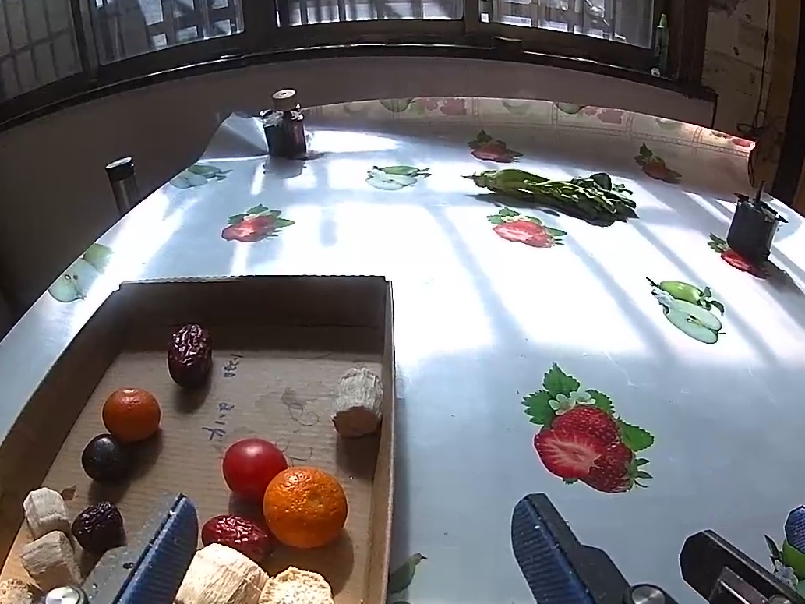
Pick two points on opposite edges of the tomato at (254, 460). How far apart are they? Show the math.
Physical size ≈ 3.0 cm
Edge pixels: (230, 492), (270, 441)
Apparent size = √((270 - 230)² + (492 - 441)²) = 65 px
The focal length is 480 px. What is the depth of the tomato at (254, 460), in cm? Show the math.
Depth = focal length × physical size / apparent size = 480 × 3.0 / 65 = 22.2 cm
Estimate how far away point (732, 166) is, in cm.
54.9
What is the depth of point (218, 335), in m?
0.322
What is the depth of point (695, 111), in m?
1.019
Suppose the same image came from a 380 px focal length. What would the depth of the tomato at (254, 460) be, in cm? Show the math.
Depth = focal length × physical size / apparent size = 380 × 3.0 / 65 = 17.5 cm
